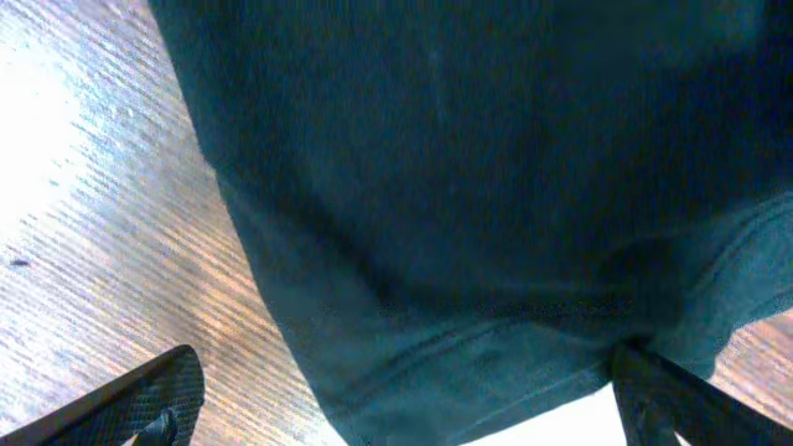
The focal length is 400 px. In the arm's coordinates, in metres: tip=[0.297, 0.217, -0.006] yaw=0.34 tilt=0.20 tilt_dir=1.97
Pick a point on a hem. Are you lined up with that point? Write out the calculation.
Hem: at (471, 359)
Spot straight below the gripper: (392, 361)
Gap right in the picture ≈ 0.019 m
Gap up in the picture ≈ 0.001 m
Picture right, in the arm's axes = (cos(yaw), sin(yaw)) = (cos(0.34), sin(0.34)) = (0.943, 0.333)
Picture up, in the arm's axes = (-sin(yaw), cos(yaw)) = (-0.333, 0.943)
Move = gap right · picture right + gap up · picture up = 0.019 · (0.943, 0.333) + 0.001 · (-0.333, 0.943) = (0.018, 0.007) m
Goal = tip + move = (0.297, 0.217) + (0.018, 0.007) = (0.315, 0.224) m
Distance to move = √(0.018² + 0.007²) = 0.019 m
Lined up (within 0.02 m)? 0.019 < 0.02, so yes
